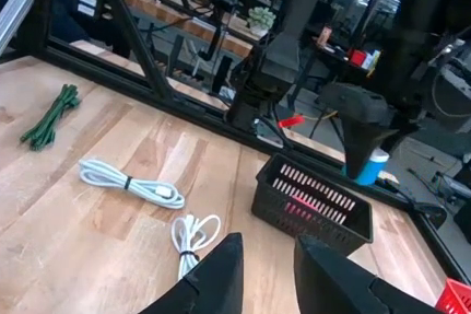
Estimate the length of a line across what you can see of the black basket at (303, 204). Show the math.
Actual size ≈ 15.1 cm
Opposite edges: (257, 179), (370, 241)
Apparent size = √((370 − 257)² + (241 − 179)²) = 129 px
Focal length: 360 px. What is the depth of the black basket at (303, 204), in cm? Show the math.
Distance from the camera = focal length × actual size ÷ apparent size = 360 × 15.1 ÷ 129 = 42.1 cm
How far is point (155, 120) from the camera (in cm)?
55.8
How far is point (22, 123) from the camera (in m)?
0.411
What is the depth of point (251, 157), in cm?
59.6
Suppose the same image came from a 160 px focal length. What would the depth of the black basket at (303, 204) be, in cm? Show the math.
Distance from the camera = focal length × actual size ÷ apparent size = 160 × 15.1 ÷ 129 = 18.7 cm
